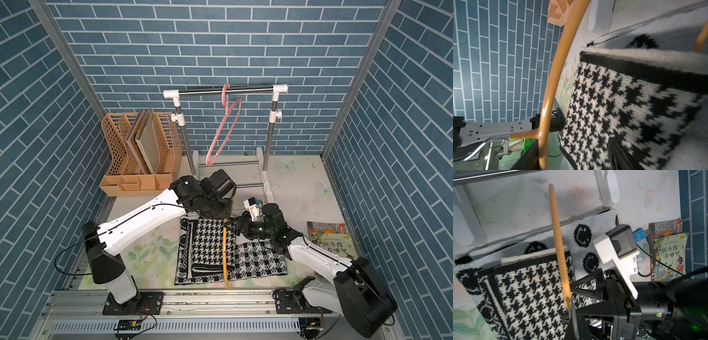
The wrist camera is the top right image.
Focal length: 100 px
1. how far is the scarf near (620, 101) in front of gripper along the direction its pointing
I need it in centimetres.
6.3 cm
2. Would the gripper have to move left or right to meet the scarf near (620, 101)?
right
